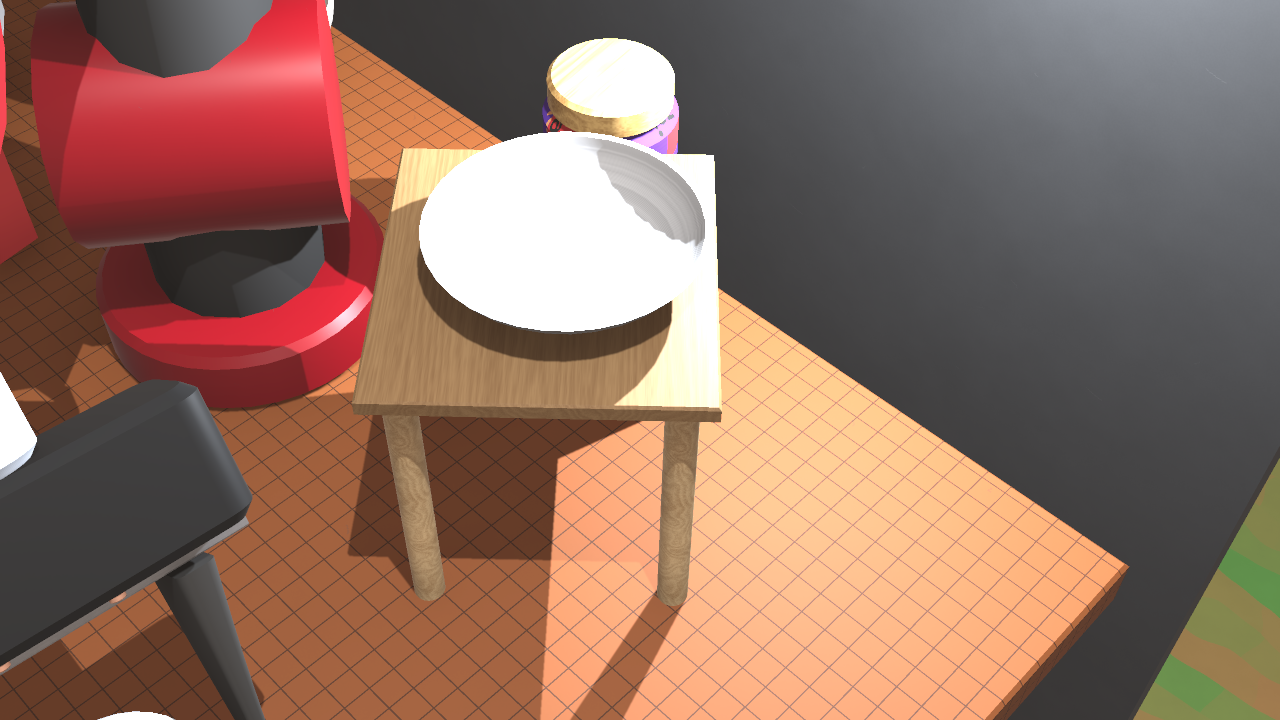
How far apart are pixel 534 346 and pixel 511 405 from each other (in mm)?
28

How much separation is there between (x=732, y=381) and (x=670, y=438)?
0.172 metres

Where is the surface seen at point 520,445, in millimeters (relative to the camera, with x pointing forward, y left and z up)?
(666, 56, -40)

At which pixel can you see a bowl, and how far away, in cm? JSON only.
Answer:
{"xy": [566, 232], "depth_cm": 55.4}

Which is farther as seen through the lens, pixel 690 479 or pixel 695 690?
pixel 695 690

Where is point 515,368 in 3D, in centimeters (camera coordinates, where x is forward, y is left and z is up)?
(51.2, 4.5, -0.3)

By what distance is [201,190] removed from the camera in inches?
23.46

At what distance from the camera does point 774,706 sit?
577 millimetres

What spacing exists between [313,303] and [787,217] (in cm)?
33.7

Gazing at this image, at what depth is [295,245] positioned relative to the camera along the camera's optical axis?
661 mm

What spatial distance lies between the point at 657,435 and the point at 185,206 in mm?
234

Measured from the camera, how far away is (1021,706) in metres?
1.003

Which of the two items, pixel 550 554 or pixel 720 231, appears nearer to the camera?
pixel 550 554

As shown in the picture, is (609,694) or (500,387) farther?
(609,694)

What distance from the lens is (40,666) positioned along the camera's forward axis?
58.4 cm

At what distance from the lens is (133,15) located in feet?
1.859

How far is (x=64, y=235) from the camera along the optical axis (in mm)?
756

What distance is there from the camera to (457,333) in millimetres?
523
